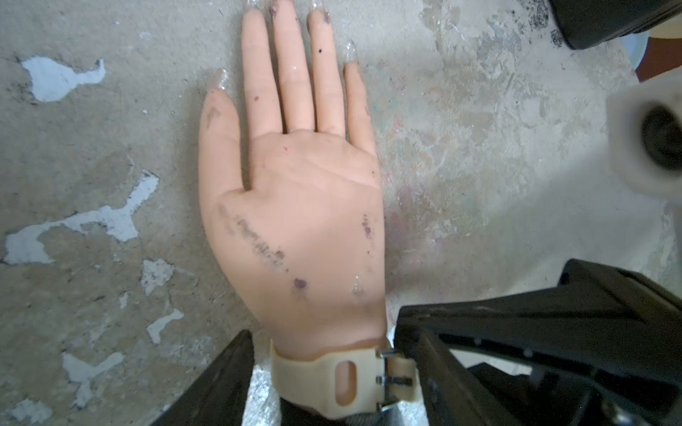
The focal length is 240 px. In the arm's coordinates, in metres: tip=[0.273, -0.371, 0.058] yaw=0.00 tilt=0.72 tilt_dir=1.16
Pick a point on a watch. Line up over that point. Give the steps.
Watch: pixel (313, 375)
Spot straight below the gripper: (338, 344)
Offset right in the picture ~ -0.010 m
Offset up in the picture ~ -0.008 m
Picture right, in the arm's axes = (cos(yaw), sin(yaw)) = (cos(0.00), sin(0.00)) = (1.000, 0.000)
Picture up, in the arm's axes = (-sin(yaw), cos(yaw)) = (0.000, 1.000)
Move = offset right * picture right + offset up * picture up = -0.010 * (1.000, 0.000) + (-0.008) * (0.000, 1.000) = (-0.010, -0.008) m
Target = tip + move = (0.273, -0.371) + (-0.010, -0.008) = (0.263, -0.379) m
Distance to move = sqrt((-0.010)**2 + (-0.008)**2) = 0.013 m
Lined up to begin with (within 0.02 m)? 0.013 < 0.02, so yes
